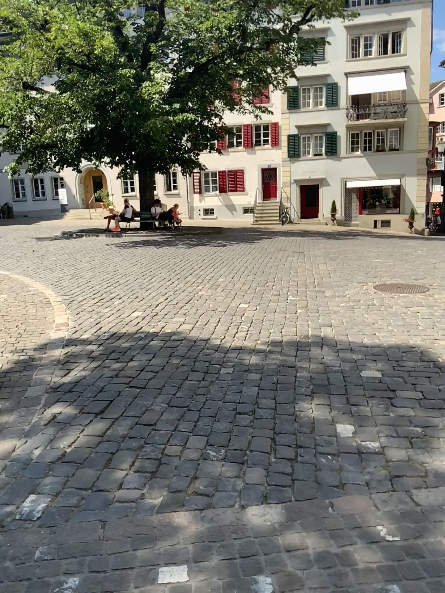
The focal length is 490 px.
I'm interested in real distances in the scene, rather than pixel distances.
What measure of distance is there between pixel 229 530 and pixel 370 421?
142 centimetres

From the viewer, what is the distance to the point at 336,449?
2914mm

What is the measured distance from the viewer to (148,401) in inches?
143

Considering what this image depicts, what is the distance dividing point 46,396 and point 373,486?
2491 millimetres

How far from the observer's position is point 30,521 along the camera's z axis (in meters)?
2.33

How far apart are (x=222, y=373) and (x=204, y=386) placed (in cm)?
33

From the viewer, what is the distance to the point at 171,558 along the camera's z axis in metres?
2.03

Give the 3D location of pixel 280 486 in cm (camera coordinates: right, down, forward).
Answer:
(30, 99, 256)

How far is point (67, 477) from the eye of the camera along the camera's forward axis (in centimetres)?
269

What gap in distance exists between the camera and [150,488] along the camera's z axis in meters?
2.56

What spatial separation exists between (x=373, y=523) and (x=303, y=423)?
1036 mm

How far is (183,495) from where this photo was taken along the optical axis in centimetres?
249

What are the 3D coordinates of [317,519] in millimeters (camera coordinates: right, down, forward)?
(434, 1033, 2275)

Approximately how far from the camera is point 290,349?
4.68 metres

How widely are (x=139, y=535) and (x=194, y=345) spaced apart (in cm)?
276

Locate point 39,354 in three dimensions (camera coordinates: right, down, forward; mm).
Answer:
(-1782, 578, 4781)

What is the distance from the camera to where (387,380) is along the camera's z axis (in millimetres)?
3918
